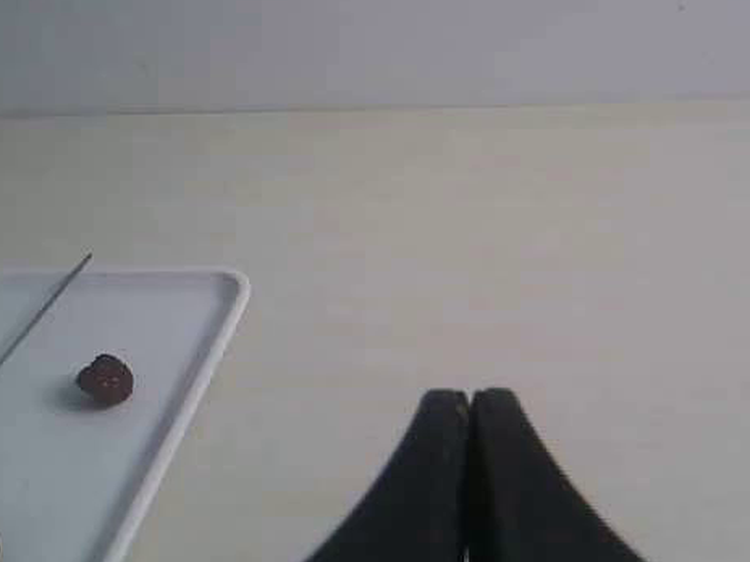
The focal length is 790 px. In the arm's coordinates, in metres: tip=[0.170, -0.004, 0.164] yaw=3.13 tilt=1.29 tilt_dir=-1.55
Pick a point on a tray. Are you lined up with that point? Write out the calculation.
Tray: at (194, 357)
Spot straight below the gripper: below the image
Offset right in the image ≈ -0.163 m
Offset up in the image ≈ 0.224 m
Image right, in the arm's axes = (cos(yaw), sin(yaw)) = (cos(3.13), sin(3.13)) = (-1.000, 0.012)
Image up, in the arm's axes = (-sin(yaw), cos(yaw)) = (-0.012, -1.000)
Move = offset right × image right + offset up × image up = -0.163 × (-1.000, 0.012) + 0.224 × (-0.012, -1.000) = (0.160, -0.226) m
Target = tip + move = (0.170, -0.004) + (0.160, -0.226) = (0.330, -0.230) m
Distance to move = √(0.160² + (-0.226)²) = 0.277 m
Lined up (within 0.02 m)? 0.277 ≥ 0.02, so no
